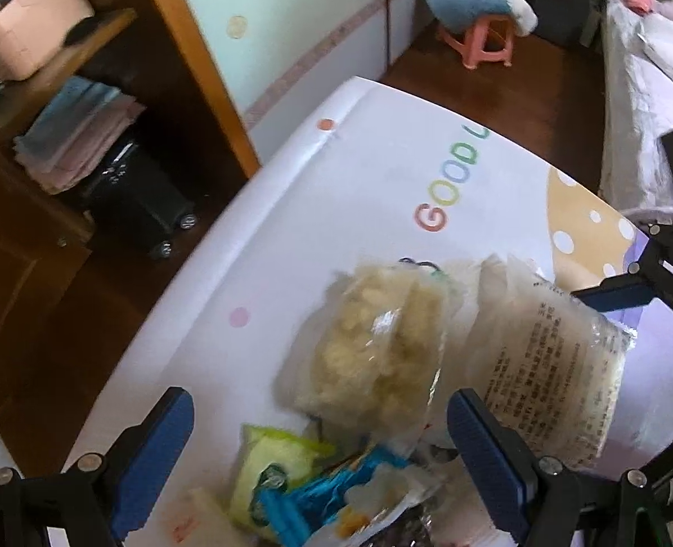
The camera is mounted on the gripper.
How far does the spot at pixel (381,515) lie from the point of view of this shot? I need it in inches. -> Maybe 5.0 in.
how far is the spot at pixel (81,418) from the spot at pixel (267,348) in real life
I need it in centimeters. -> ~105.8 cm
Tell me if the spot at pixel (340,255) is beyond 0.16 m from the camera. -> Yes.
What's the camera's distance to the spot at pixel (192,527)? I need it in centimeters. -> That's 13.9 cm.
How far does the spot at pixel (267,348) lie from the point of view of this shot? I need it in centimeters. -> Looks like 19.1 cm.
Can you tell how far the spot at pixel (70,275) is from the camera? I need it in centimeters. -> It's roughly 96.5 cm from the lens.
